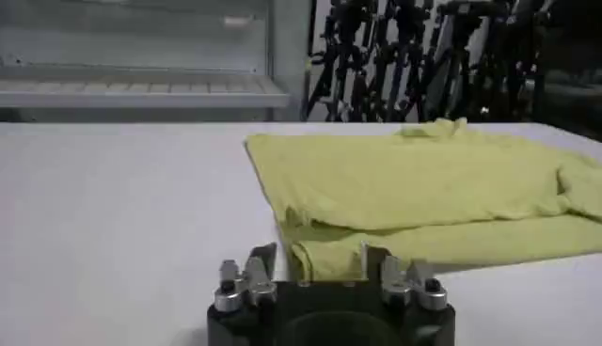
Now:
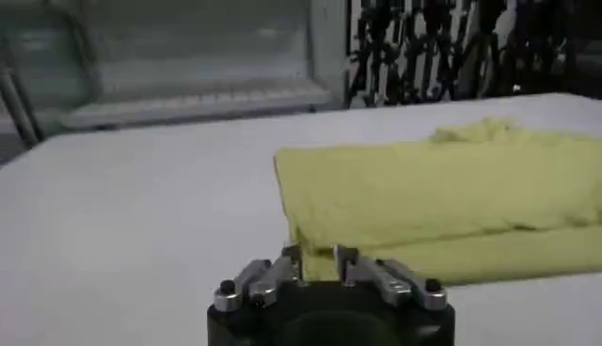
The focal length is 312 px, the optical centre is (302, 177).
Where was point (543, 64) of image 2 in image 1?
[509, 87]
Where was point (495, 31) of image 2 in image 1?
[467, 48]
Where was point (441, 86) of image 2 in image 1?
[409, 99]
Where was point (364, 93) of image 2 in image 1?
[327, 100]
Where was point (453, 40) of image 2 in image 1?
[425, 53]
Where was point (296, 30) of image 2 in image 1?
[257, 19]
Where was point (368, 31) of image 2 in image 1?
[336, 31]
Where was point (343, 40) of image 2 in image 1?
[305, 40]
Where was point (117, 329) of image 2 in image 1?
out of view
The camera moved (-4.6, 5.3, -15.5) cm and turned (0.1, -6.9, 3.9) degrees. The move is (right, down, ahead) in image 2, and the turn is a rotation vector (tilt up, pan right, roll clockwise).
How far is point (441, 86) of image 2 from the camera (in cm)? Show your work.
Same point in image 1: (409, 99)
Lens distortion: small
Corrected for the turn = (409, 99) rotated by (-0.1, 6.9, -3.9) degrees = (447, 87)
Parallax in x = 447 - 441 = 6 px, too small to triangulate
Depth ≈ 153.3 cm
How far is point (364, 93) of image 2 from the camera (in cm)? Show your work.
Same point in image 1: (327, 100)
Lens distortion: small
Corrected for the turn = (327, 100) rotated by (-0.1, 6.9, -3.9) degrees = (360, 97)
Parallax in x = 360 - 364 = -4 px, too small to triangulate
Depth ≈ 135.1 cm
